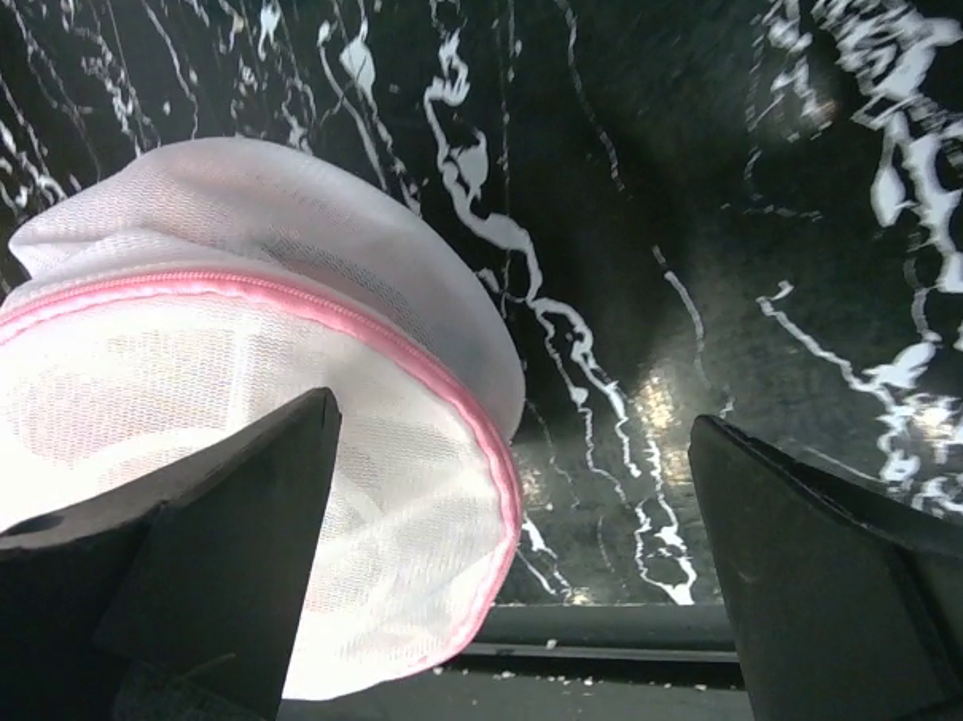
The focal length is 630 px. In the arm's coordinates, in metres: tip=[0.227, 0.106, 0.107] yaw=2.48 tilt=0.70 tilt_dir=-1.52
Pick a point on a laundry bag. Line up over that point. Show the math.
Laundry bag: at (231, 276)
Going straight down, the gripper lands at: (637, 317)
Gap right in the image ~ -0.053 m
Gap up in the image ~ 0.037 m
Image right, in the arm's axes = (cos(yaw), sin(yaw)) = (cos(2.48), sin(2.48)) = (-0.789, 0.614)
Image up, in the arm's axes = (-sin(yaw), cos(yaw)) = (-0.614, -0.789)
Move = gap right * image right + gap up * image up = -0.053 * (-0.789, 0.614) + 0.037 * (-0.614, -0.789) = (0.019, -0.062) m
Target = tip + move = (0.227, 0.106) + (0.019, -0.062) = (0.246, 0.044) m
Length of the move = sqrt(0.019**2 + (-0.062)**2) = 0.065 m
Lined up before the move (within 0.02 m)? 0.065 >= 0.02, so no
